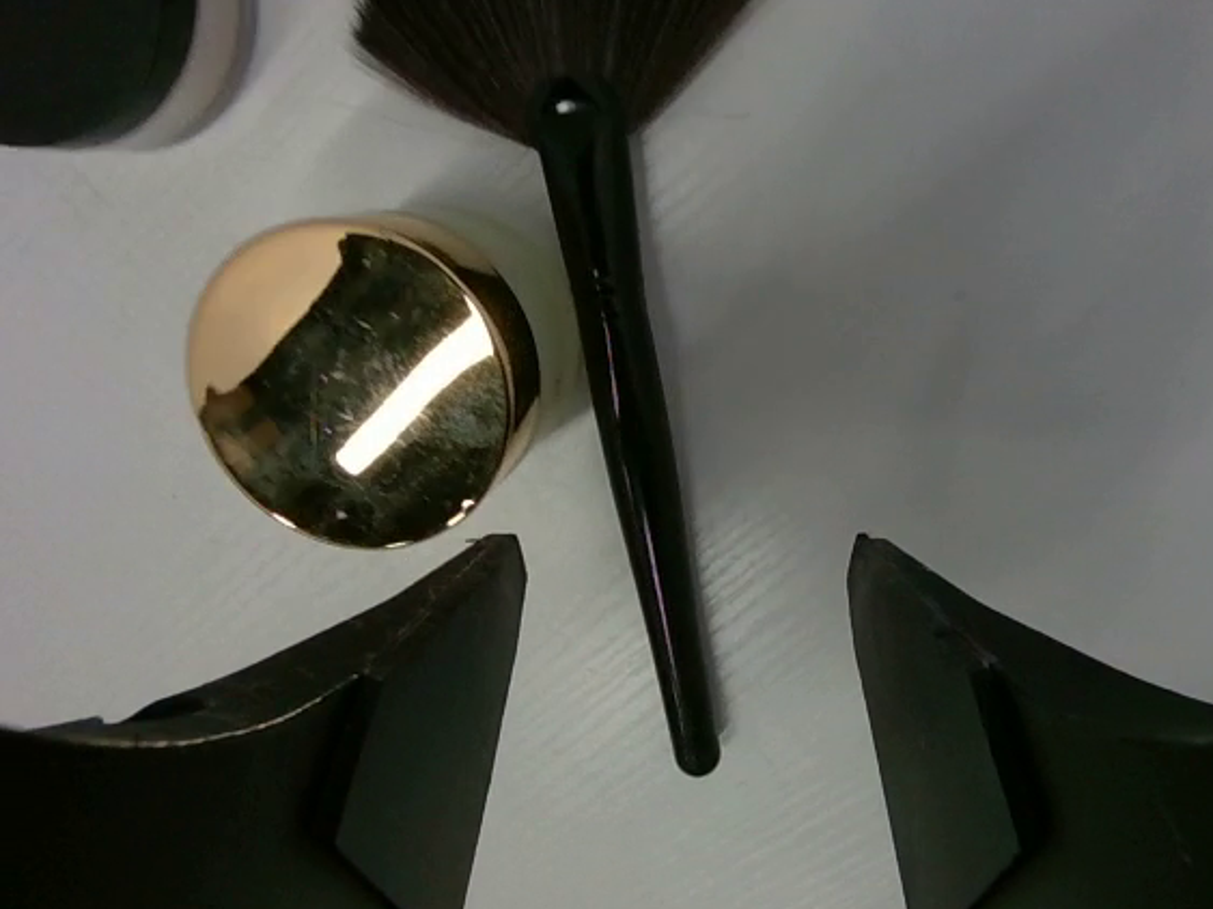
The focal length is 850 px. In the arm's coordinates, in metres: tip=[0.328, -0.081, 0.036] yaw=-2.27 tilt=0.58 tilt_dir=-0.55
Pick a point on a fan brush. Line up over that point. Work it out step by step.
Fan brush: at (628, 399)
Where the gripper would land: (699, 489)
Error right in the image: about -0.013 m
Error up in the image: about 0.022 m
Image right, in the arm's axes = (cos(yaw), sin(yaw)) = (cos(-2.27), sin(-2.27)) = (-0.644, -0.765)
Image up, in the arm's axes = (-sin(yaw), cos(yaw)) = (0.765, -0.644)
Move = error right * image right + error up * image up = -0.013 * (-0.644, -0.765) + 0.022 * (0.765, -0.644) = (0.025, -0.004) m
Goal = tip + move = (0.328, -0.081) + (0.025, -0.004) = (0.353, -0.085) m
Length of the move = sqrt(0.025^2 + (-0.004)^2) = 0.025 m
Lined up to begin with (within 0.02 m)? 0.025 >= 0.02, so no
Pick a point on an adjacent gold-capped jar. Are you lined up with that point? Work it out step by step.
Adjacent gold-capped jar: at (356, 384)
Where the gripper would land: (699, 489)
Error right in the image: about -0.051 m
Error up in the image: about 0.031 m
Image right, in the arm's axes = (cos(yaw), sin(yaw)) = (cos(-2.27), sin(-2.27)) = (-0.644, -0.765)
Image up, in the arm's axes = (-sin(yaw), cos(yaw)) = (0.765, -0.644)
Move = error right * image right + error up * image up = -0.051 * (-0.644, -0.765) + 0.031 * (0.765, -0.644) = (0.057, 0.019) m
Goal = tip + move = (0.328, -0.081) + (0.057, 0.019) = (0.385, -0.062) m
Length of the move = sqrt(0.057^2 + 0.019^2) = 0.060 m
Lined up (within 0.02 m)? 0.060 >= 0.02, so no
